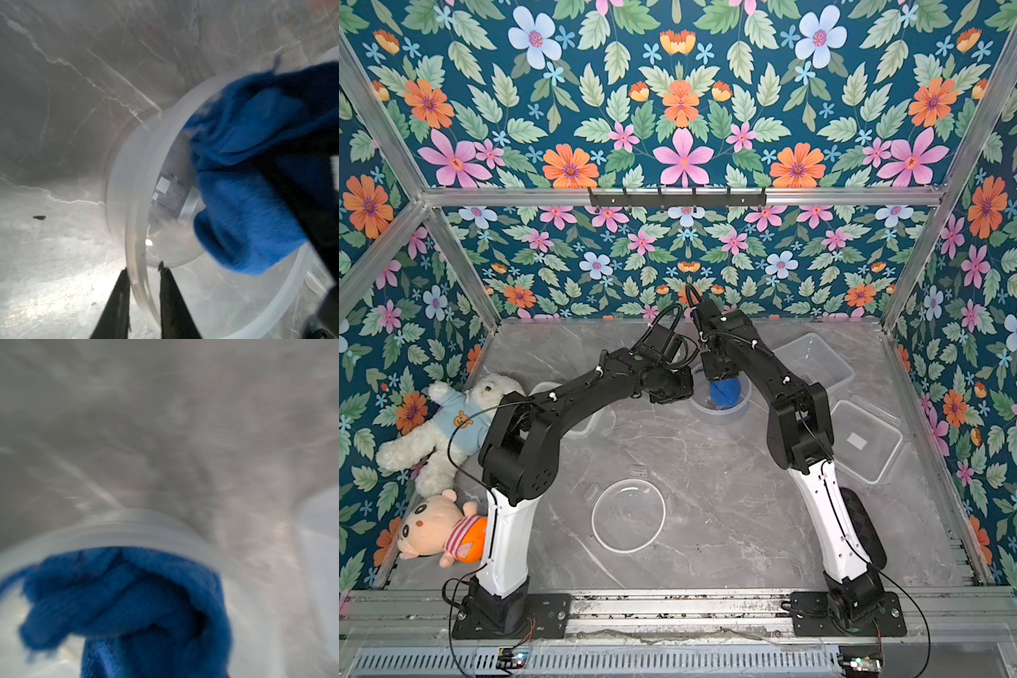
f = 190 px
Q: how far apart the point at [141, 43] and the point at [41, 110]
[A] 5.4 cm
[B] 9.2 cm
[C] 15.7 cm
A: B
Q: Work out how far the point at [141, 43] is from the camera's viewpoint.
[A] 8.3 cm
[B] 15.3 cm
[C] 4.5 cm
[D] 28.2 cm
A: B
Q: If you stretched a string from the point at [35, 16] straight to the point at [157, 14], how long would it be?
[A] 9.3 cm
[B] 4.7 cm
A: A
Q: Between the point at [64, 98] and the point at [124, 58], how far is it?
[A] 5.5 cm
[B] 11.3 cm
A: A
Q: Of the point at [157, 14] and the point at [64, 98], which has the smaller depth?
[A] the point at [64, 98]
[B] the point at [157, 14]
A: A
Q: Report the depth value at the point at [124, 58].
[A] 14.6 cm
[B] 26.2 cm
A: A
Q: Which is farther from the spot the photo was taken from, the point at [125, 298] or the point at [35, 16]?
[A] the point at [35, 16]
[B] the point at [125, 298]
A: A
